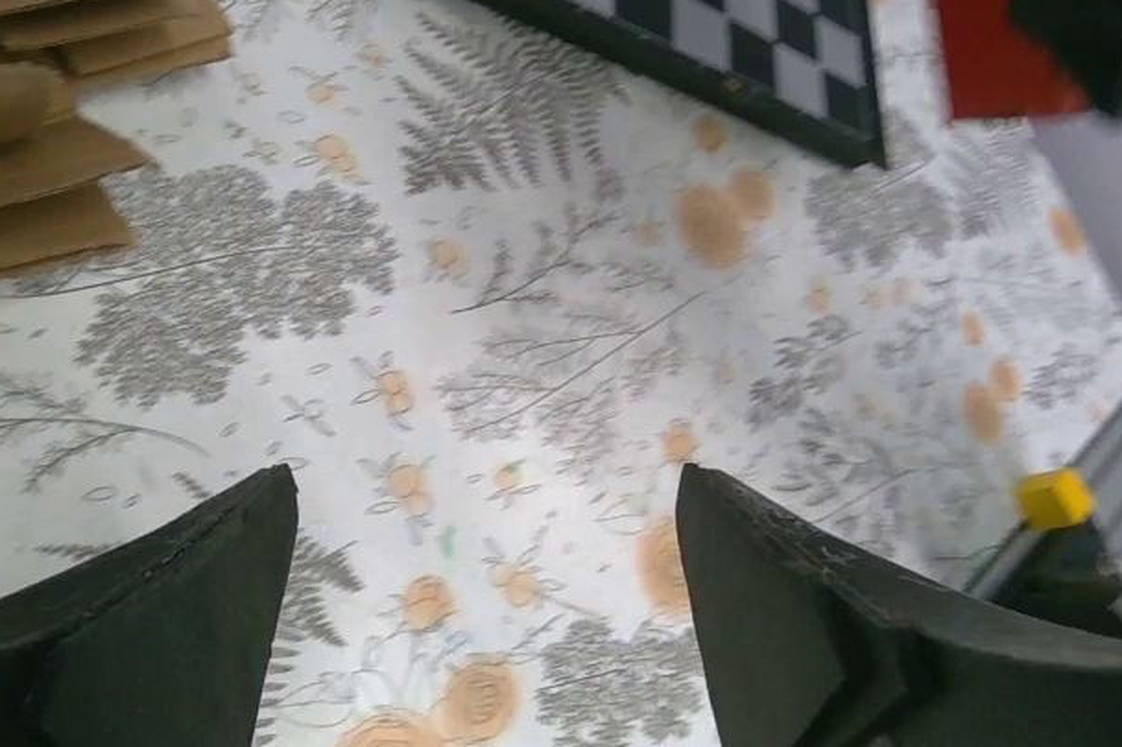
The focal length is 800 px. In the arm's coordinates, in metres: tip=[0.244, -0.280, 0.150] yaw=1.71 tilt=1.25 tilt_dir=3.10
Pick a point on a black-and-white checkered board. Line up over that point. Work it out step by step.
Black-and-white checkered board: at (742, 4)
Going straight down, the gripper lands at: (294, 558)
Offset right in the picture ≈ 0.208 m
Offset up in the picture ≈ 0.302 m
Picture right, in the arm's axes = (cos(yaw), sin(yaw)) = (cos(1.71), sin(1.71)) = (-0.139, 0.990)
Picture up, in the arm's axes = (-sin(yaw), cos(yaw)) = (-0.990, -0.139)
Move = offset right × picture right + offset up × picture up = 0.208 × (-0.139, 0.990) + 0.302 × (-0.990, -0.139) = (-0.328, 0.164) m
Goal = tip + move = (0.244, -0.280) + (-0.328, 0.164) = (-0.084, -0.116) m
Length of the move = √((-0.328)² + 0.164²) = 0.367 m
Lined up to begin with (within 0.02 m)? 0.367 ≥ 0.02, so no
